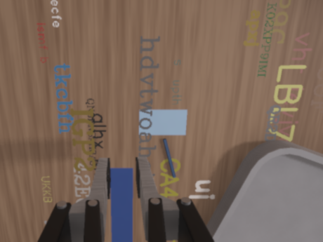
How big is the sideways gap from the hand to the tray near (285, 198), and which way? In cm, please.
14.6 cm right.
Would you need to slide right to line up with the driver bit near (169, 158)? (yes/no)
Yes.
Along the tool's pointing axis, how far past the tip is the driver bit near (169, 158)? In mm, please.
38 mm.
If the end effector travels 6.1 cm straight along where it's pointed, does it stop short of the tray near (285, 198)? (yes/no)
No.
